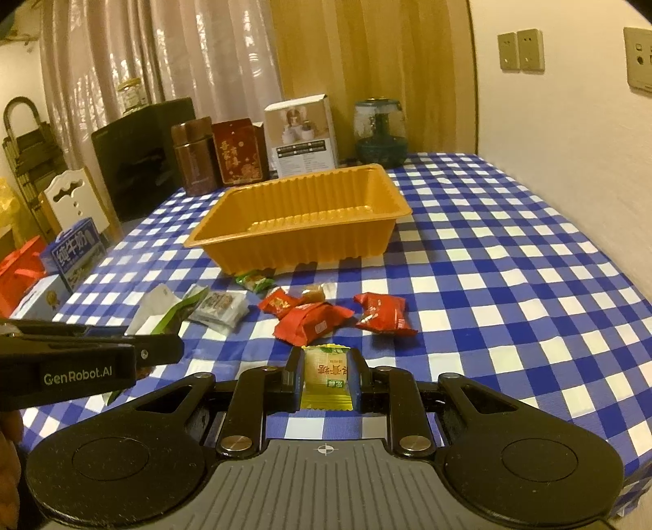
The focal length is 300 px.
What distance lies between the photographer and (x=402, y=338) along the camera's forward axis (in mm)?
262

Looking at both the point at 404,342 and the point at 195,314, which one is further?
the point at 195,314

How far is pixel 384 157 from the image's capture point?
647 mm

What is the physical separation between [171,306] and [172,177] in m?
0.873

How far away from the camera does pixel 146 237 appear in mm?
554

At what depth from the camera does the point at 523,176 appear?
0.524 meters

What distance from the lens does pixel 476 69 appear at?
58.7 cm

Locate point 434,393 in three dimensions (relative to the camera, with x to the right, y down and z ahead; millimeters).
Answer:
(33, 34, 83)

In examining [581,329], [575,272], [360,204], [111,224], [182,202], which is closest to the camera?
[581,329]

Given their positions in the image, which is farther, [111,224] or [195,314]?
[111,224]

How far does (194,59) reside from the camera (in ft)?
4.037

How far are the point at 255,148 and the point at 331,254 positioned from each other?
0.435m

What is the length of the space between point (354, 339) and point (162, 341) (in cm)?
16.6

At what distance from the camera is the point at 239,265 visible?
38.3 centimetres

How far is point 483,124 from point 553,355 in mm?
691

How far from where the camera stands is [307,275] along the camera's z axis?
366mm

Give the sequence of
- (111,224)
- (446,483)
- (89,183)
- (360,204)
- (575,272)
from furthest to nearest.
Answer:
(111,224) → (89,183) → (360,204) → (575,272) → (446,483)

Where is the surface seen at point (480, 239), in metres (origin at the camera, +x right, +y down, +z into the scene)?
(0.213, -0.057, 0.379)

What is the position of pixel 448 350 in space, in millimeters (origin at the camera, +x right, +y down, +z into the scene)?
(105, 59, 242)

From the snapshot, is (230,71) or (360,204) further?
(230,71)

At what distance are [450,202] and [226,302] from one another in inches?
15.76

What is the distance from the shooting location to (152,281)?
40.5cm

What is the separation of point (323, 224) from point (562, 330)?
0.275 metres
